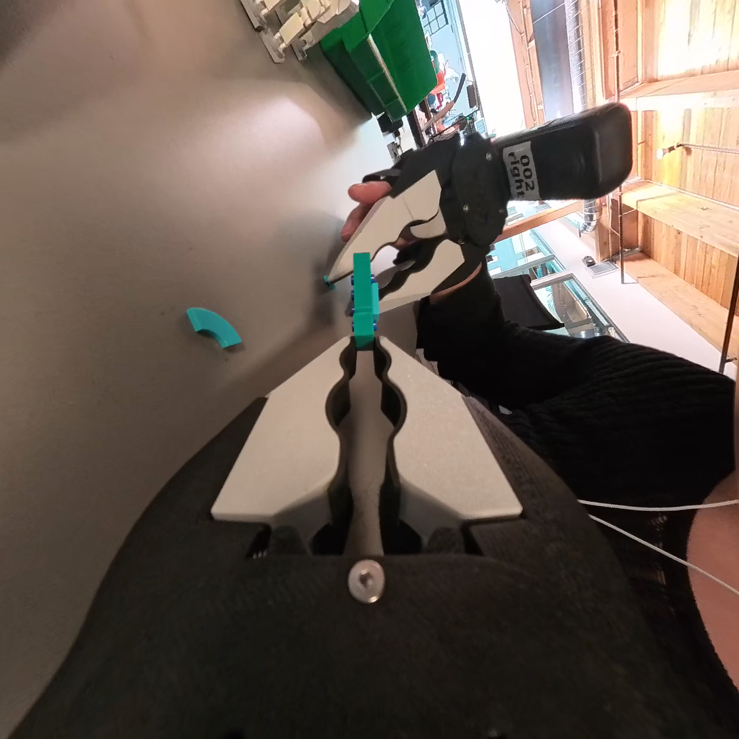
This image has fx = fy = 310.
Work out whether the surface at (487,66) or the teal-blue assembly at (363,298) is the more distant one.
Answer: The surface at (487,66)
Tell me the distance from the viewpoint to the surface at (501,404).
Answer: 41.2 centimetres
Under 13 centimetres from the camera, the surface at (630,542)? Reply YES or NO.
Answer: NO
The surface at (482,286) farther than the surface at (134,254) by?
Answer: 25.3 centimetres
